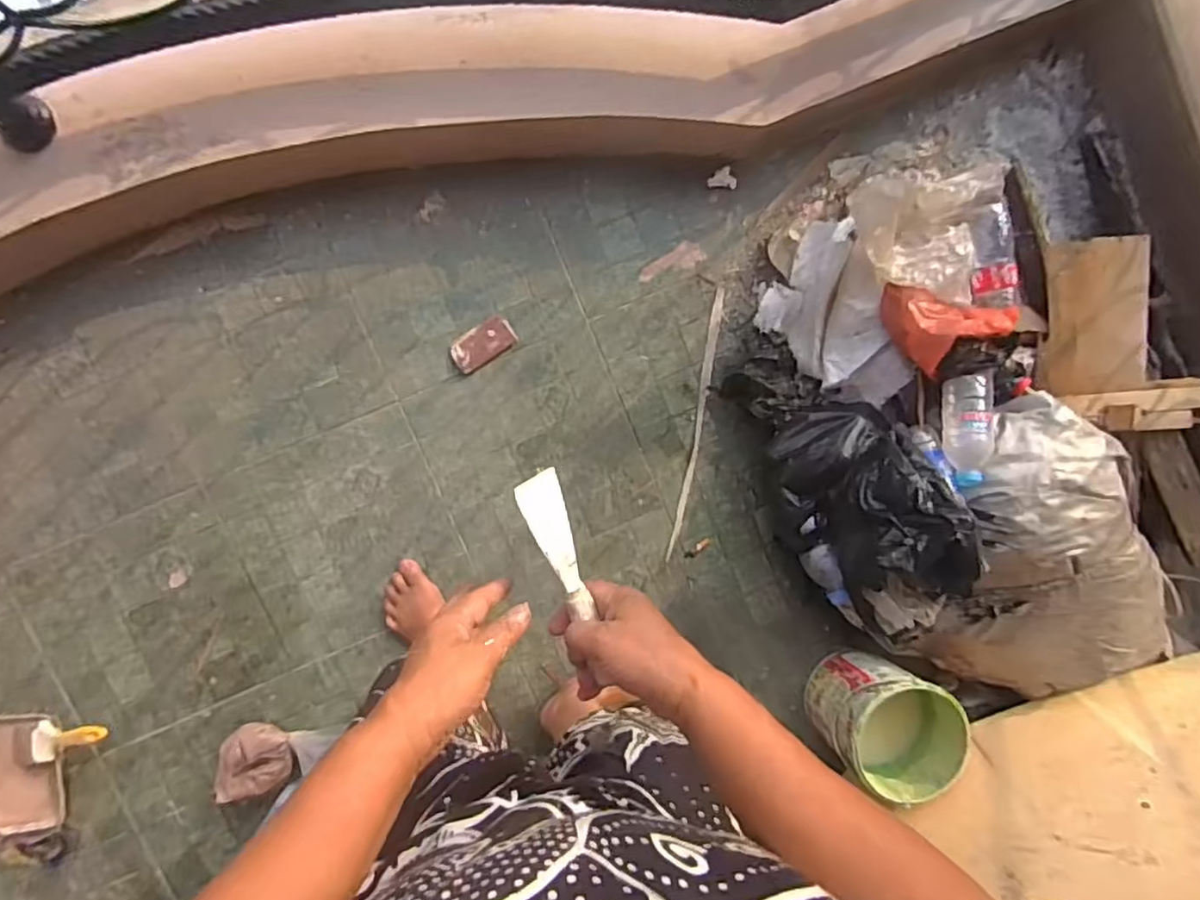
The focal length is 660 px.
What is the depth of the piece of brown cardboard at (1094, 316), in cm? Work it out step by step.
Opposite edges: (1093, 238), (1093, 394)
Physical span parallel to the image plane ~ 25.5 cm
Span in the image = 394 - 238 = 156 px
Depth = focal length * physical span / span in the image = 660 * 25.5 / 156 = 107.9 cm
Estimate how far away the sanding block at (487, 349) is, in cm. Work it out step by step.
Opposite edges: (452, 364), (511, 325)
Physical span parallel to the image plane ~ 11.8 cm
Span in the image = sqrt((511 - 452)**2 + (364 - 325)**2) = 71 px
Depth = focal length * physical span / span in the image = 660 * 11.8 / 71 = 109.7 cm
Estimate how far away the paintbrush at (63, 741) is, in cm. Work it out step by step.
Opposite edges: (29, 734), (107, 737)
Physical span parallel to the image plane ~ 12.1 cm
Span in the image = sqrt((107 - 29)**2 + (737 - 734)**2) = 78 px
Depth = focal length * physical span / span in the image = 660 * 12.1 / 78 = 102.4 cm
